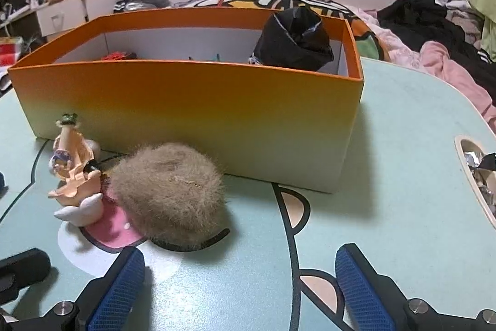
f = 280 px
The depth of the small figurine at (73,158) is 0.149m.
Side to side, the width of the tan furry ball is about 0.049m.
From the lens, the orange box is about 0.130m away.
